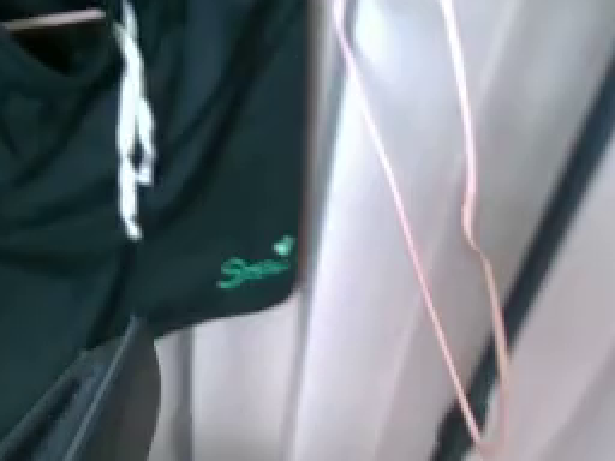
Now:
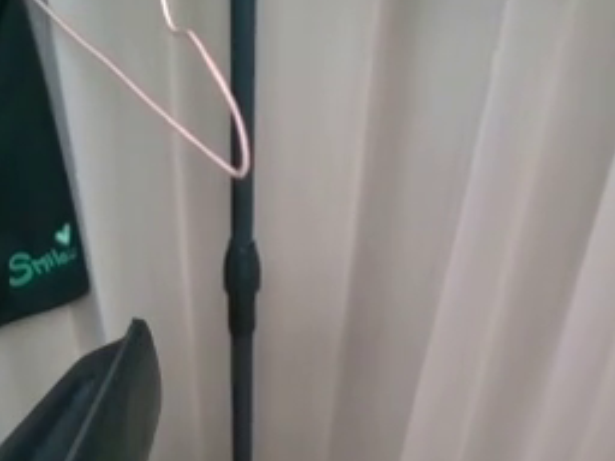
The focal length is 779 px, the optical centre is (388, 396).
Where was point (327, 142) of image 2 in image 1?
[611, 265]
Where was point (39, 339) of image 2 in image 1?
[248, 332]
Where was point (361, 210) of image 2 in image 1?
out of view
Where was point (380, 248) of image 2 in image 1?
out of view
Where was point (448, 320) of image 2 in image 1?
out of view
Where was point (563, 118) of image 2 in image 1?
out of view
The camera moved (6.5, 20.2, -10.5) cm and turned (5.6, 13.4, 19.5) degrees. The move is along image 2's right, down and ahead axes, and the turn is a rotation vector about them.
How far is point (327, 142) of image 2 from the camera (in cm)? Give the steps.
In image 1: (611, 265)
Lens distortion: small
Corrected for the turn = (611, 265) rotated by (-5.6, -13.4, -19.5) degrees = (384, 310)
Disparity in y = 310 - 142 = 168 px
Pixels from centre = 310 - 396 = -86 px
Depth = (focal length * move down - pixels from centre * move ahead) / disparity = (779 * 20.2 - (-86) * (-10.5)) / 168 = (15735.8 - 903) / 168 = 14832.8 / 168 = 88.3 cm
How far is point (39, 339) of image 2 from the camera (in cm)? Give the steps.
In image 1: (248, 332)
Lens distortion: small
Corrected for the turn = (248, 332) rotated by (-5.6, -13.4, -19.5) degrees = (50, 492)
Disparity in y = 492 - 339 = 153 px
Pixels from centre = 492 - 396 = 96 px
Depth = (focal length * move down - pixels from centre * move ahead) / disparity = (779 * 20.2 - 96 * (-10.5)) / 153 = (15735.8 - (-1008)) / 153 = 16743.8 / 153 = 109.4 cm
